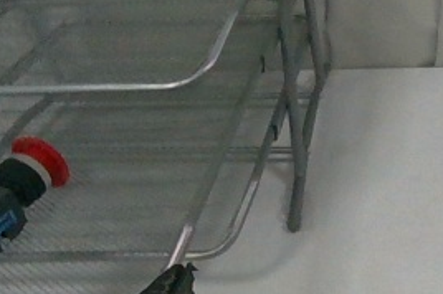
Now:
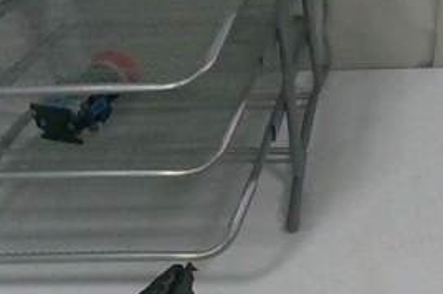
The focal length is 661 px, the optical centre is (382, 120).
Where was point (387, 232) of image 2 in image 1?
[389, 231]
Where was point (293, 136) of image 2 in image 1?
[295, 135]
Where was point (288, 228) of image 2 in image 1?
[290, 228]
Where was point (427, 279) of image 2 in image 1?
[429, 279]
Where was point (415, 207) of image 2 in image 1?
[417, 206]
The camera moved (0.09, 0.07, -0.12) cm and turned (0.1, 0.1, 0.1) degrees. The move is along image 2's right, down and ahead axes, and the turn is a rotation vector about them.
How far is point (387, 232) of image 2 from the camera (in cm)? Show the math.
Match in image 1: (389, 231)
Lens distortion: small
Corrected for the turn = (389, 231) rotated by (-0.1, -0.1, -0.1) degrees = (388, 232)
Shift in x = 388 - 387 = 1 px, too small to triangulate
Depth ≈ 51.8 cm
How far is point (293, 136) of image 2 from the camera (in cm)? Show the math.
Match in image 1: (295, 135)
Lens distortion: small
Corrected for the turn = (295, 135) rotated by (-0.1, -0.1, -0.1) degrees = (294, 136)
Shift in x = 294 - 293 = 1 px, too small to triangulate
Depth ≈ 54.8 cm
